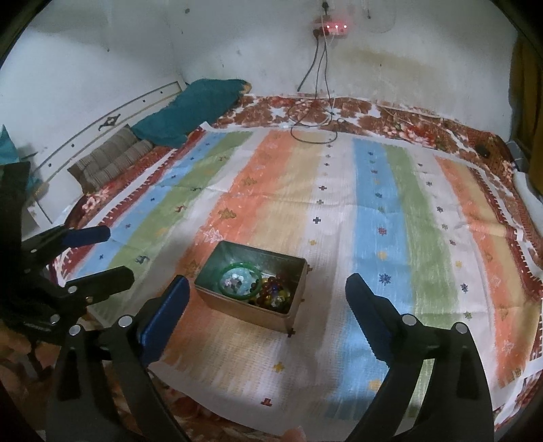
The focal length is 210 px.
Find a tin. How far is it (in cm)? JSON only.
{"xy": [244, 311], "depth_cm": 25.7}
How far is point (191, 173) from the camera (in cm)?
60.1
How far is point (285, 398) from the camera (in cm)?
19.3
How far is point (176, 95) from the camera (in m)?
1.05
